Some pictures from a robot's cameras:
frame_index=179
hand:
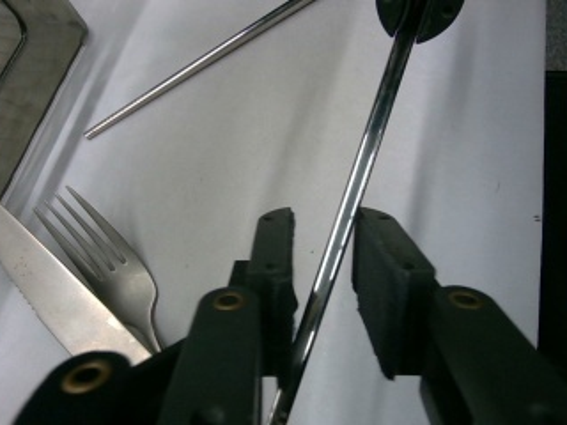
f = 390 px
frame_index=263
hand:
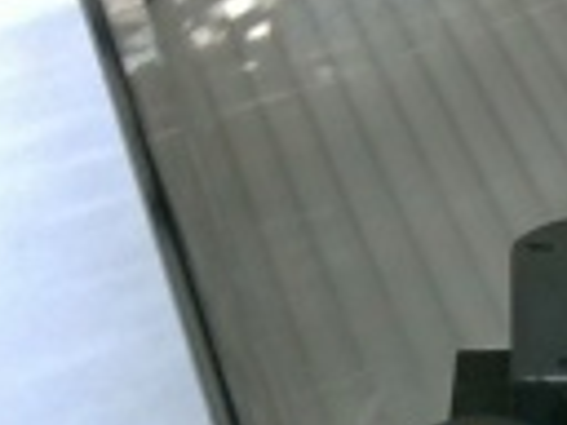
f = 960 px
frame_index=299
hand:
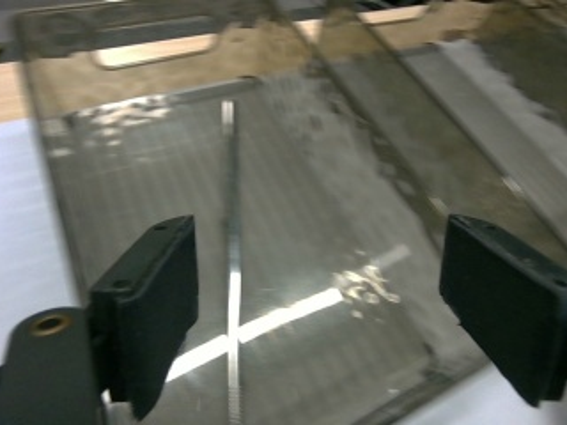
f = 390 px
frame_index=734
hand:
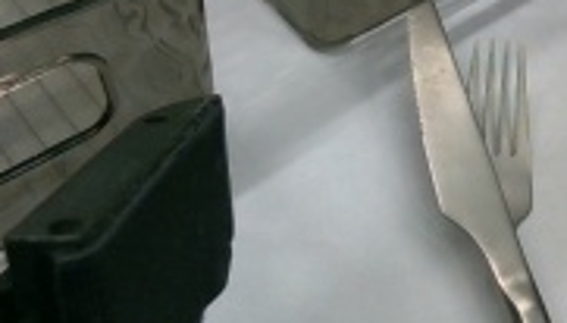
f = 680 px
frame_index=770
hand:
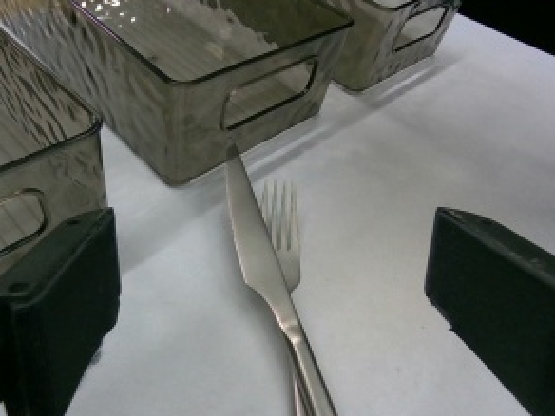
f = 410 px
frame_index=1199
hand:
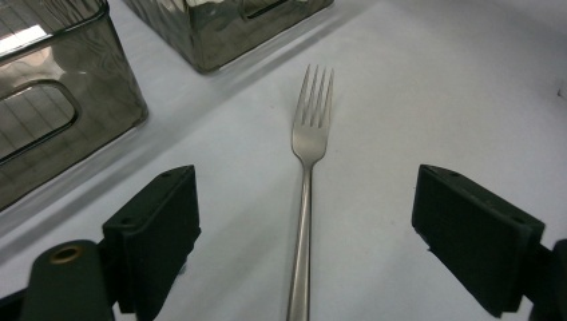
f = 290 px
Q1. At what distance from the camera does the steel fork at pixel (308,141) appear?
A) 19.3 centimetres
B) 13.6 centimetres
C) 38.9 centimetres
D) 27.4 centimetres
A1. A

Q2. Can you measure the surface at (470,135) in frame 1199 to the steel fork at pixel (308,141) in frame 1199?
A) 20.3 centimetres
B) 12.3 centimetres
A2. B

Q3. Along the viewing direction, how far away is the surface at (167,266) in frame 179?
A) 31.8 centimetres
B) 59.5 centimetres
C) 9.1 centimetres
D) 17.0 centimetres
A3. D

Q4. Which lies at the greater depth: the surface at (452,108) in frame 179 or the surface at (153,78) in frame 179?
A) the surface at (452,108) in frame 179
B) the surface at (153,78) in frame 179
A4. B

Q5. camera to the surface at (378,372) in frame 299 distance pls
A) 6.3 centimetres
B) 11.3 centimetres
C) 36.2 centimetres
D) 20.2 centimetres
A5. D

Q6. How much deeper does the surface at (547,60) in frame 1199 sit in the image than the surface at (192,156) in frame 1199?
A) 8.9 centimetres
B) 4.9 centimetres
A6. A

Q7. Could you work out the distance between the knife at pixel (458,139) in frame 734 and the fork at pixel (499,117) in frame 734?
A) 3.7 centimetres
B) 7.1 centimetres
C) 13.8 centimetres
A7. A

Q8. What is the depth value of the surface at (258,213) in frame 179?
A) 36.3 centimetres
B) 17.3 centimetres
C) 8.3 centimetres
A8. B

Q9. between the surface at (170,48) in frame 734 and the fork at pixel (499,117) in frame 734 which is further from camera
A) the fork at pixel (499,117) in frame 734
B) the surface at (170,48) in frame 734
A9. A

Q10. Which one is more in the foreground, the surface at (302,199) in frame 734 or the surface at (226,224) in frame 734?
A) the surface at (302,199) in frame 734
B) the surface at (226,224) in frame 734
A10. B

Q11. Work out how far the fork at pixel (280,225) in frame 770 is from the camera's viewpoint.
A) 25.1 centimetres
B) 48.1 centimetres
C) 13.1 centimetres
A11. A

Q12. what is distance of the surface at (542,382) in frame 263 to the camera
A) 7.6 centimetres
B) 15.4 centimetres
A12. A

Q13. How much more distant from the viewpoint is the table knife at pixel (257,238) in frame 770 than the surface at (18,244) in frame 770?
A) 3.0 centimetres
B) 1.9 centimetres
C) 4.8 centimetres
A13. C

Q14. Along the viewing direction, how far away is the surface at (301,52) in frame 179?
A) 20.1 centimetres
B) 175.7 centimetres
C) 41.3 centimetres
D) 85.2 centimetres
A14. A

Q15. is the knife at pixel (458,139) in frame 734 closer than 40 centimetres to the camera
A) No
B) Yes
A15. B

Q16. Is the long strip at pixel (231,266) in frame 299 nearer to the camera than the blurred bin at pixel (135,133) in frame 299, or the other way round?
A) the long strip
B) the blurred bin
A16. A

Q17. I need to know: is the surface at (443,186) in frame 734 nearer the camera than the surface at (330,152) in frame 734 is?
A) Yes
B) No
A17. A

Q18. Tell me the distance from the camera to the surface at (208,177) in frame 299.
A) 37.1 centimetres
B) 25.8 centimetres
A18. B

